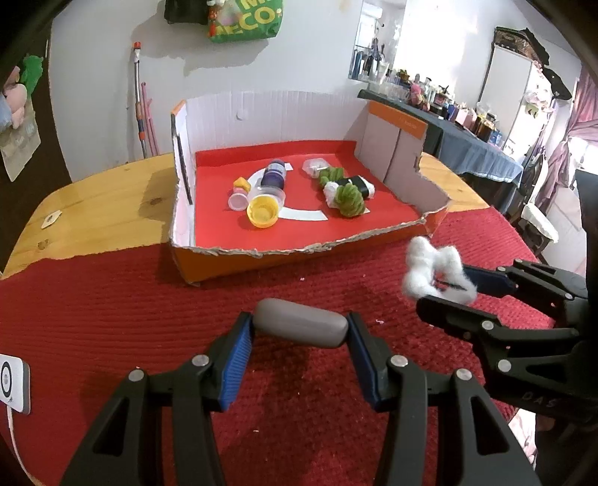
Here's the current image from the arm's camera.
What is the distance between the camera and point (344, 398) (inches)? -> Point (344, 398) sits about 5.1 inches away.
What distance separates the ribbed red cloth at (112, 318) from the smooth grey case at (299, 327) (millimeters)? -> My estimate is 162 millimeters.
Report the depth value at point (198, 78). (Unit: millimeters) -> Roughly 789 millimeters from the viewpoint.
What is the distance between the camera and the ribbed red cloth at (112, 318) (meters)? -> 0.140 meters or so.
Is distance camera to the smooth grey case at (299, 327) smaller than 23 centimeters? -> Yes.
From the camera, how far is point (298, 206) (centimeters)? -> Its depth is about 25.1 centimeters.
